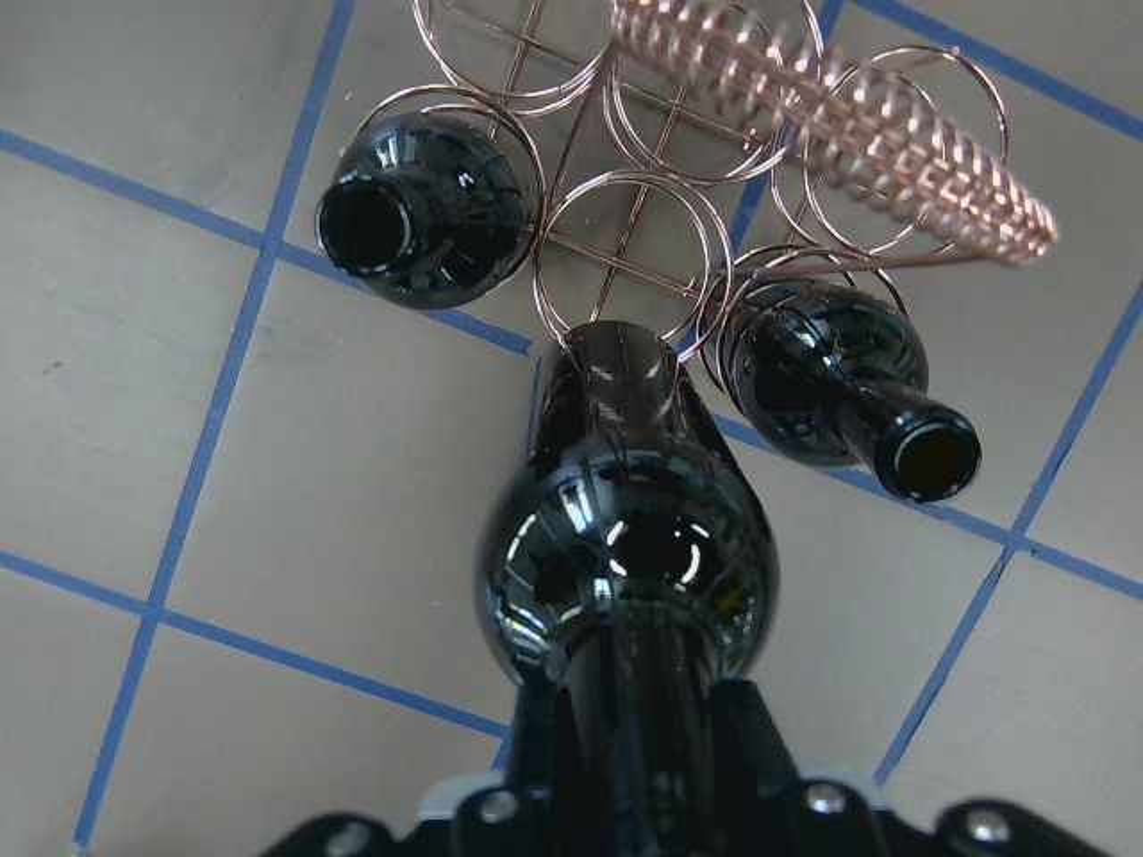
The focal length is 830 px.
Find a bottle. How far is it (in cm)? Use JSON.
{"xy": [422, 218], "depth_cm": 21.8}
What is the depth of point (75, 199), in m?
0.45
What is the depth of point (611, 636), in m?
0.15
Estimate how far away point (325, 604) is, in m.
0.51
